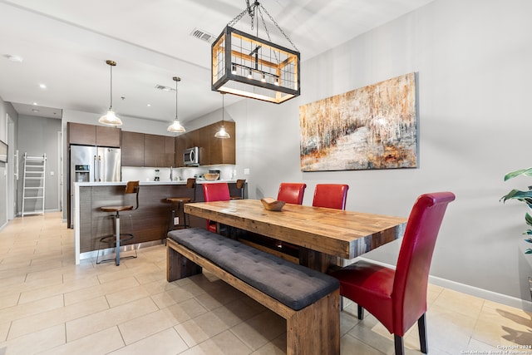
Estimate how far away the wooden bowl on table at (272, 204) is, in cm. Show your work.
Opposite edges: (260, 200), (283, 207)
Physical size ~ 22.5 cm
Apparent size = sqrt((283 - 260)**2 + (207 - 200)**2) = 24 px
Focal length ~ 240 px
Depth = focal length * physical size / apparent size = 240 * 22.5 / 24 = 225.0 cm
